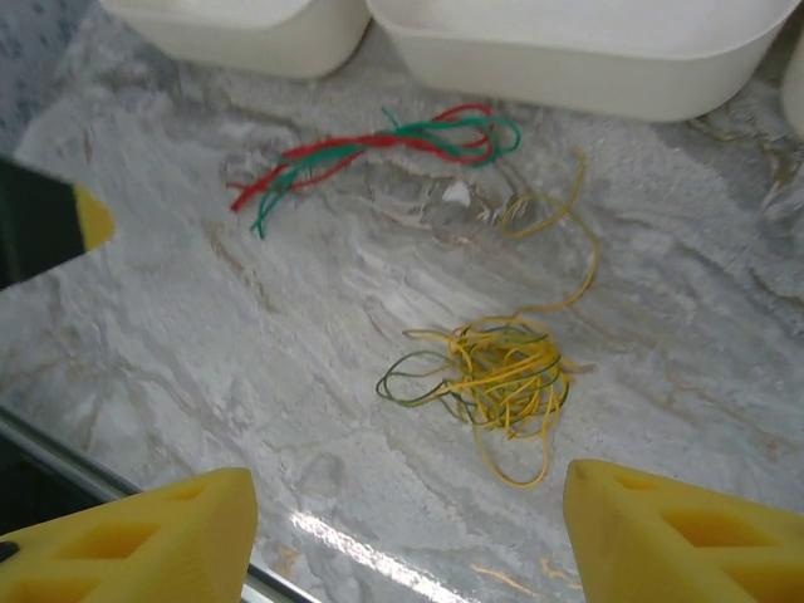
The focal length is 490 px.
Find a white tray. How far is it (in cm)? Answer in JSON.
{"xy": [643, 59], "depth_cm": 25.7}
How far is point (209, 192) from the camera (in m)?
0.436
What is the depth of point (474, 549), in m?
0.292
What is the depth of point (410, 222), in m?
0.362
